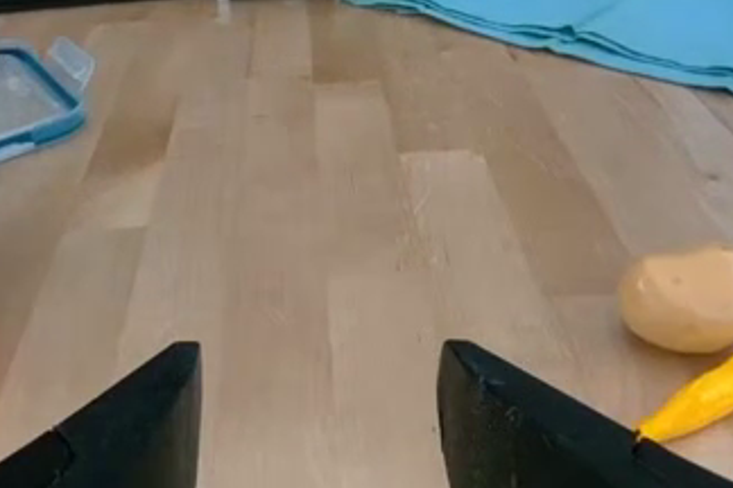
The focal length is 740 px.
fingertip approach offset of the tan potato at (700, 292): 15.4 centimeters
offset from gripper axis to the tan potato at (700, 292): right by 15.4 centimeters, down by 5.2 centimeters
